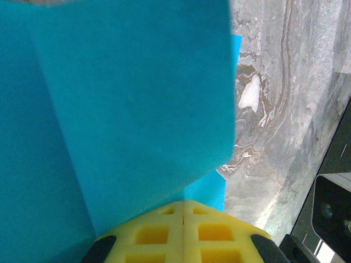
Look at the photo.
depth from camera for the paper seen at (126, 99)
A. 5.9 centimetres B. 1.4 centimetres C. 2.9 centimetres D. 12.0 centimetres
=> A. 5.9 centimetres
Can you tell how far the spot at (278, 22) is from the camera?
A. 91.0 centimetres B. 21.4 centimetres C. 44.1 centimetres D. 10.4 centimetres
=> D. 10.4 centimetres
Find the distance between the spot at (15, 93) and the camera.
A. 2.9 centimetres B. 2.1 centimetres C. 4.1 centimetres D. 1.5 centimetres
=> C. 4.1 centimetres
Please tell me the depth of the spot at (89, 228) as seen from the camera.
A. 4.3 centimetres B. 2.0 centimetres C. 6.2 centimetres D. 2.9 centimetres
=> C. 6.2 centimetres
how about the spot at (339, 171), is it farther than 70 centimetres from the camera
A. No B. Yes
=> A. No
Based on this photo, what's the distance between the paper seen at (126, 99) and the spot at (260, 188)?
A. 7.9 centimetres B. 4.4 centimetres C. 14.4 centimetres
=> C. 14.4 centimetres
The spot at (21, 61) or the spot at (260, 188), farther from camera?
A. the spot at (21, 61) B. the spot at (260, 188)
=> B. the spot at (260, 188)
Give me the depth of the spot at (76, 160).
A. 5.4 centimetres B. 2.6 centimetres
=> A. 5.4 centimetres
